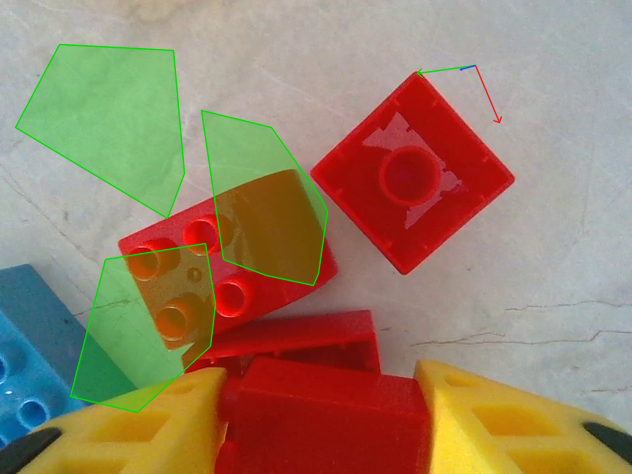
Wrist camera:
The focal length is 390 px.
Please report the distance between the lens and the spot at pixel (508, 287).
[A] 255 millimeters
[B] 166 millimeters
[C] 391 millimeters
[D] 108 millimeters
D
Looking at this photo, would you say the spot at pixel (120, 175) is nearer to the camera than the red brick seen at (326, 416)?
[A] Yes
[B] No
B
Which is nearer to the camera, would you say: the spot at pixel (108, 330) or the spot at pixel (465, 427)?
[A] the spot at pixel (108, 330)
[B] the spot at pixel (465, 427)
B
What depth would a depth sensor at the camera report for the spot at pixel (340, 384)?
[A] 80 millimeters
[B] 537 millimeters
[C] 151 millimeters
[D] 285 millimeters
A
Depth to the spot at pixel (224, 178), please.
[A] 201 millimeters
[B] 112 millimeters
B
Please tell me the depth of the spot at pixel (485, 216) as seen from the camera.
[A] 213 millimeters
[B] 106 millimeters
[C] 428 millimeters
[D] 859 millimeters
B
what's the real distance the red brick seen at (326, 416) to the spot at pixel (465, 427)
25 millimeters.
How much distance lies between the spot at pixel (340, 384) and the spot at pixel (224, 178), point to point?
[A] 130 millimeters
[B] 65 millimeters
B
